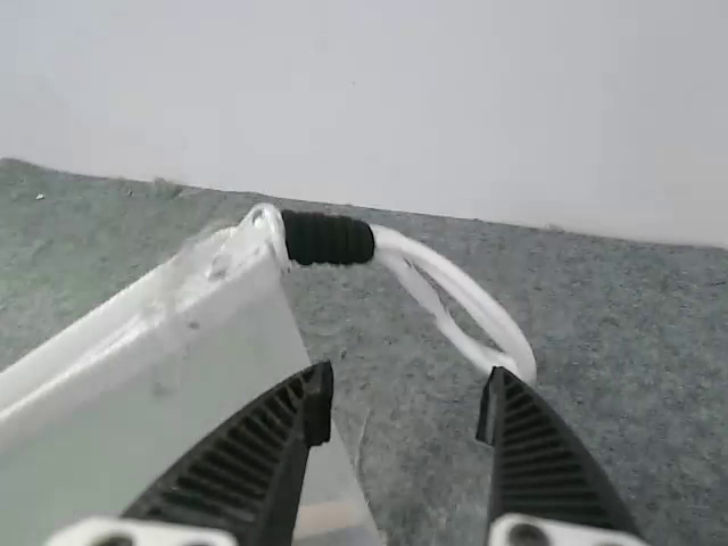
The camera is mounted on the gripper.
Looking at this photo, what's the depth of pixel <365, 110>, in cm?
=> 44 centimetres
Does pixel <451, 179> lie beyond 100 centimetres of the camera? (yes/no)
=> no
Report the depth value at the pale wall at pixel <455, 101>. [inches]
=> 16 inches
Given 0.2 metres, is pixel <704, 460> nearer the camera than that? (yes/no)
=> no
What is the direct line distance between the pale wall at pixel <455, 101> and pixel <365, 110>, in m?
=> 0.08 metres
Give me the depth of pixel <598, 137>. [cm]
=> 39 centimetres
